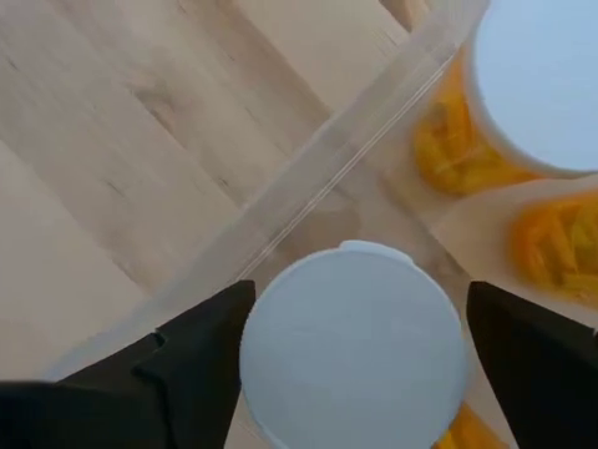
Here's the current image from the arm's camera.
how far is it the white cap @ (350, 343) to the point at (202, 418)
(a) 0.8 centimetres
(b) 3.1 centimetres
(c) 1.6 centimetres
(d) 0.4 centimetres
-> b
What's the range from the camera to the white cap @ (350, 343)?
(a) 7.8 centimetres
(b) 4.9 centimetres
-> a
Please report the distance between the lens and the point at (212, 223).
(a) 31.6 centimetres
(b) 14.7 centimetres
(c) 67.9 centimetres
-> b
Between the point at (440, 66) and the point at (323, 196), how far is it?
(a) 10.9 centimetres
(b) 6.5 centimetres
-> b
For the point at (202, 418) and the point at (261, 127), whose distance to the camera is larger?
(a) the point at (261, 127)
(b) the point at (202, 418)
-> a
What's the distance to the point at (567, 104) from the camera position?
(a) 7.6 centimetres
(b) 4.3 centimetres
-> a
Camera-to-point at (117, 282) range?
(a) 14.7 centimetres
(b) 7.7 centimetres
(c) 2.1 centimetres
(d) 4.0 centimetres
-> a
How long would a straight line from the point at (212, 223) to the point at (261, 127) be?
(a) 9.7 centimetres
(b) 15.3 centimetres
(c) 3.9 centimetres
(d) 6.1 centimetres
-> c
